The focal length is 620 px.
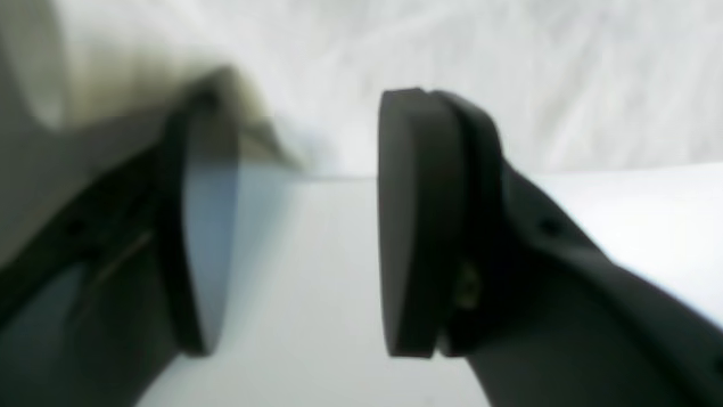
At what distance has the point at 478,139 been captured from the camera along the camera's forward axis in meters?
0.086

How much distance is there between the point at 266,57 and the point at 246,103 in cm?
1.0

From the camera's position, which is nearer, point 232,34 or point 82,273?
point 82,273

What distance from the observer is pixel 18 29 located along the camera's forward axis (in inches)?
3.63

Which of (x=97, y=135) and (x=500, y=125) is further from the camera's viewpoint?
(x=500, y=125)

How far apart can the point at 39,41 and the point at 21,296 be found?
47 millimetres

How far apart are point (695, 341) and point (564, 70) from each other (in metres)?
0.118

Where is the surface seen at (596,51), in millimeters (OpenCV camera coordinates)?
(66, -43, 178)

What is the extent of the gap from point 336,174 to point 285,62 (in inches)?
1.00

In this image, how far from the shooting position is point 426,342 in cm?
9.0

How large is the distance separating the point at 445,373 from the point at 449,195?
0.081m

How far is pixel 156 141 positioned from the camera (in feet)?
0.349

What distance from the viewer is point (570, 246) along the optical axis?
8.1 cm

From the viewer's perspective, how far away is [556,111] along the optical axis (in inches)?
6.72

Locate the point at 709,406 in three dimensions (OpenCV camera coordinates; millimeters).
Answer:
(31, 18, 58)

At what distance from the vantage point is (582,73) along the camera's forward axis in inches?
6.90

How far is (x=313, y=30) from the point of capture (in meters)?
0.124

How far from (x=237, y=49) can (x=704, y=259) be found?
0.621ft

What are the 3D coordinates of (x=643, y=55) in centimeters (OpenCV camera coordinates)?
(8.6, -4.6, 19.3)

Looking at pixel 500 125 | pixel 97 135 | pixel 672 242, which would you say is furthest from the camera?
pixel 672 242

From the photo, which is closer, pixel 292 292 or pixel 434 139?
pixel 434 139

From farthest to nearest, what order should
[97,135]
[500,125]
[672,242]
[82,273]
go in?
[672,242], [500,125], [97,135], [82,273]

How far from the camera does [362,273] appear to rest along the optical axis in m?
0.134
